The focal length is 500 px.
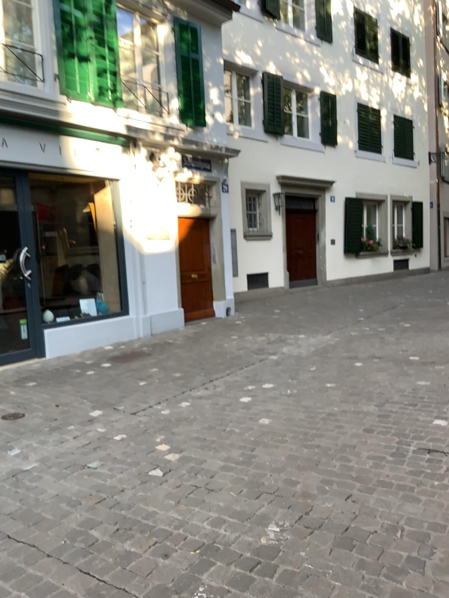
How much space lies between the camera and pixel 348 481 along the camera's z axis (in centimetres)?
273

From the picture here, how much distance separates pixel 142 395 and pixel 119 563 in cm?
272

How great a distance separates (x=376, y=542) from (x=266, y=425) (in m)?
1.62

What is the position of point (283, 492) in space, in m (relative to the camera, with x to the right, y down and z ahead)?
(0.32, 1.06, 2.66)

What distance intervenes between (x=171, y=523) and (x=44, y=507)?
75 centimetres

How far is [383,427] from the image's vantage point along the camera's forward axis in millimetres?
3477

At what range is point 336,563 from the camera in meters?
2.03

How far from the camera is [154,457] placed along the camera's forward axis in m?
3.26

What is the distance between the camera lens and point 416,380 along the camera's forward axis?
14.7 ft

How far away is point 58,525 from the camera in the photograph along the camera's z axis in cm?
249

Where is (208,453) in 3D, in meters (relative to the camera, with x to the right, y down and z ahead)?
(-0.10, 1.05, 3.27)

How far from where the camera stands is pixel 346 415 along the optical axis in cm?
378

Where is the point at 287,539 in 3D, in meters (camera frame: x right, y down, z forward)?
(0.28, 1.10, 2.22)

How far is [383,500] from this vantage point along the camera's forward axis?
2.50 meters

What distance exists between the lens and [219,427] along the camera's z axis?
377cm
